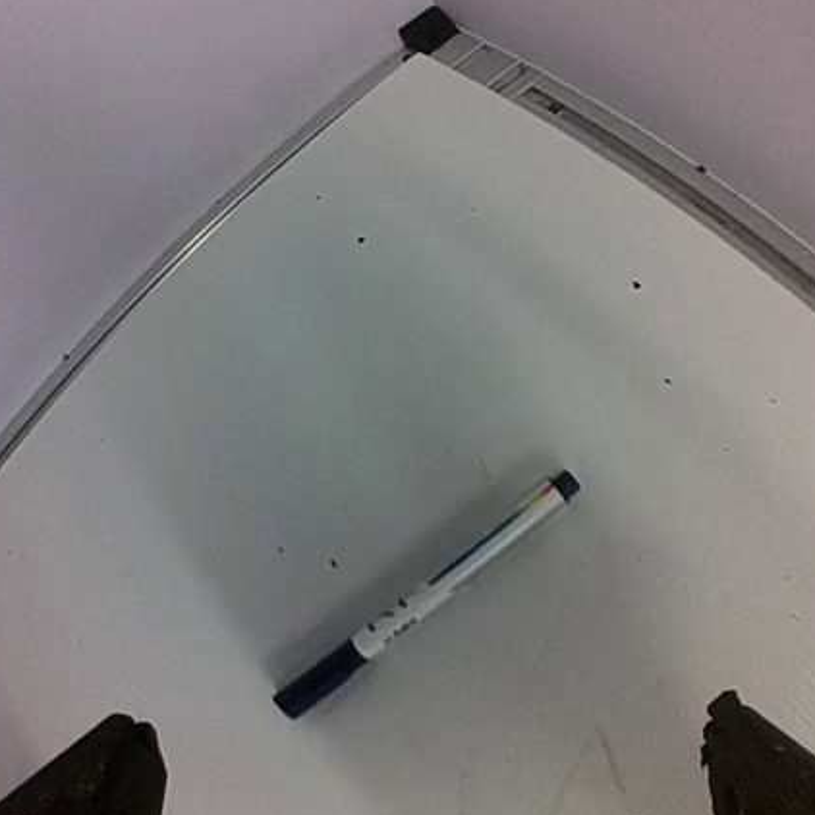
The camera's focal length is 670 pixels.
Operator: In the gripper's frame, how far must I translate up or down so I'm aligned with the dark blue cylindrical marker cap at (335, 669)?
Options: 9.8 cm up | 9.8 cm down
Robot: 9.8 cm down
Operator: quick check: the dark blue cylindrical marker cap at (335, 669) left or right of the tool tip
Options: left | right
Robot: left
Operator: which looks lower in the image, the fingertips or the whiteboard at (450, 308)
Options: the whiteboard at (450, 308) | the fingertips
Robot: the fingertips
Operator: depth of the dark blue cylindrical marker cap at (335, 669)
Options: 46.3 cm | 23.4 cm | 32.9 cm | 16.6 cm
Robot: 23.4 cm
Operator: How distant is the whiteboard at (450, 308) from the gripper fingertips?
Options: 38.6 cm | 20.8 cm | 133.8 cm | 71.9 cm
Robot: 20.8 cm
